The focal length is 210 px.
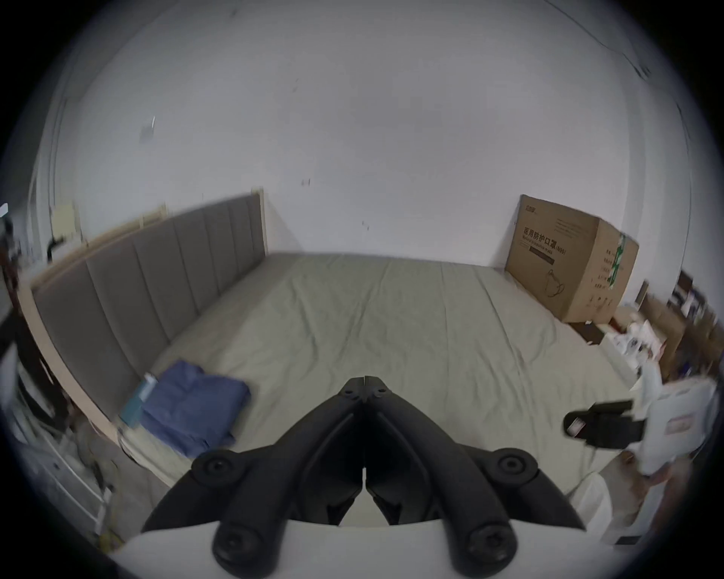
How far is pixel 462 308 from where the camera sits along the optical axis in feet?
2.436

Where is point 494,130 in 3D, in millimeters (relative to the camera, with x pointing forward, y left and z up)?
(806, -724, 877)

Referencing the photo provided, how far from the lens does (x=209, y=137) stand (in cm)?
85.8

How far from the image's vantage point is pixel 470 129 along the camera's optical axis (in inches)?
32.63

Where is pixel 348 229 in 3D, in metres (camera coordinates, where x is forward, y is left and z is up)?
(1.143, 0.075, 0.333)

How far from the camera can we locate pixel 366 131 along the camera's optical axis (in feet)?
2.913

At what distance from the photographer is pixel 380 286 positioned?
865mm

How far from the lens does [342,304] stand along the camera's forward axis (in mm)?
733

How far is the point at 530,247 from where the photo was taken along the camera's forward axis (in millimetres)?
937

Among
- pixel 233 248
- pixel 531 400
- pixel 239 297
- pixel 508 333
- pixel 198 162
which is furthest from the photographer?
pixel 198 162

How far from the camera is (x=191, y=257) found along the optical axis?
0.566 metres

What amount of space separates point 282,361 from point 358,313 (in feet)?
0.955

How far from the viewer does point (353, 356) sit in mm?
525

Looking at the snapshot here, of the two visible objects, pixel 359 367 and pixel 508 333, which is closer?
pixel 359 367

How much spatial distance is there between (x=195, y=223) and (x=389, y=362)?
0.757 meters

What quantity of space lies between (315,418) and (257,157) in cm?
130.5

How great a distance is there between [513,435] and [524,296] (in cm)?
78.3

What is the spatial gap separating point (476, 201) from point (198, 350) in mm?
1401

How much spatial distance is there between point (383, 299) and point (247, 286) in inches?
21.95

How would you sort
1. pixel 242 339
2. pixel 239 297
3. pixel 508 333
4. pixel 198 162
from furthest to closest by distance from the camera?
pixel 198 162
pixel 239 297
pixel 508 333
pixel 242 339

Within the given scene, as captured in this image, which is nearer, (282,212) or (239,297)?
(239,297)

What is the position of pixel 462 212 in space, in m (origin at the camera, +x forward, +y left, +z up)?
(1.063, -0.560, 0.433)

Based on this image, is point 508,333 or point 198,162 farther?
point 198,162
